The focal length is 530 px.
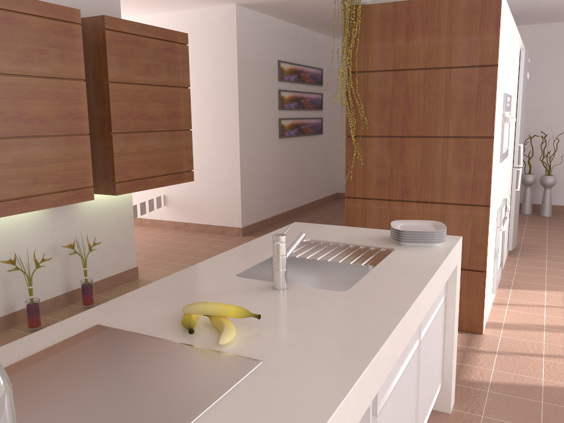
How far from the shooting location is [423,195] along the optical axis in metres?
3.23

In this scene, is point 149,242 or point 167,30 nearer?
point 167,30

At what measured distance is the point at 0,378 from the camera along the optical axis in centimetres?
80

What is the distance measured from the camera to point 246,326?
4.45 ft

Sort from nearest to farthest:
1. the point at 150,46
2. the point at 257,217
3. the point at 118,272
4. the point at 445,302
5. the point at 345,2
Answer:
the point at 445,302 → the point at 345,2 → the point at 150,46 → the point at 118,272 → the point at 257,217

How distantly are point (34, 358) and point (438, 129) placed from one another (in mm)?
2579

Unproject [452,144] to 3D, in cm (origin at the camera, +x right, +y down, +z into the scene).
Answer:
(101, -40, 310)

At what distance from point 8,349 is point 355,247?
133 cm

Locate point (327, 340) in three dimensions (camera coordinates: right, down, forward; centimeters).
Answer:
(11, 31, 127)

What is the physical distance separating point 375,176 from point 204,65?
125 inches

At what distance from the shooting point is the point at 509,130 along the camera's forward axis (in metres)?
3.92

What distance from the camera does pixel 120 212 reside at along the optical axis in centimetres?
422

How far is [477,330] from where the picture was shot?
3.22m

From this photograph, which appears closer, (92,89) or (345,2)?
(345,2)

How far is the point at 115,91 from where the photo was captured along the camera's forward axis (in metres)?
3.59

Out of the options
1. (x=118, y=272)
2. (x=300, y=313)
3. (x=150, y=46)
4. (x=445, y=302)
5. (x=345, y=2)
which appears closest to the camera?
(x=300, y=313)

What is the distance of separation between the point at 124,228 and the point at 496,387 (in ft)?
9.76

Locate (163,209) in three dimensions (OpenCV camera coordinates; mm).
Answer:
(-1442, -25, 6398)

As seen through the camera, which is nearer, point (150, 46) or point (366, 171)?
point (366, 171)

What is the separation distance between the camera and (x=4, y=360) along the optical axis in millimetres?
1186

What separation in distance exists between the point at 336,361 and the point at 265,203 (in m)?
5.27

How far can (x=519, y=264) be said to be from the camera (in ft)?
15.4

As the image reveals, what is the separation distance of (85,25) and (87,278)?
1.74m
